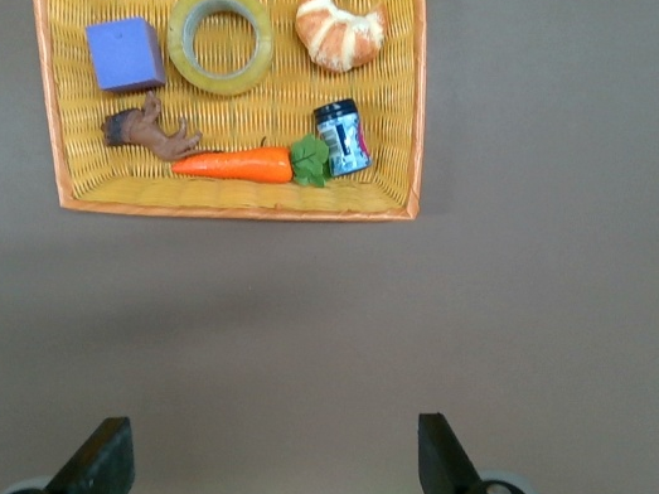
(1) 1000 millimetres: is pixel (568, 115) farther than that from the camera?
a) Yes
b) No
Solution: b)
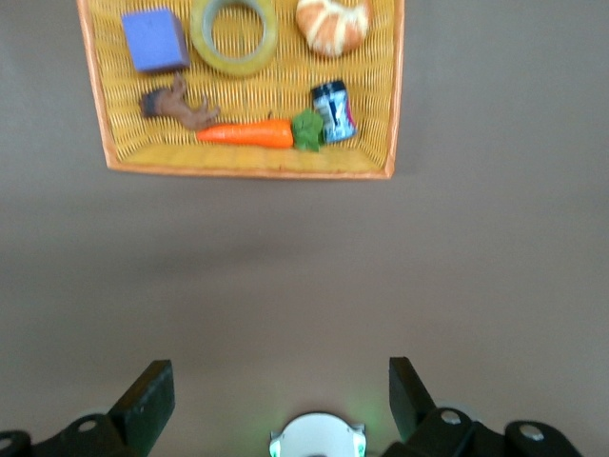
(2) 400 millimetres: is pixel (482, 231) farther than that from the camera?
a) No
b) Yes
Solution: b)
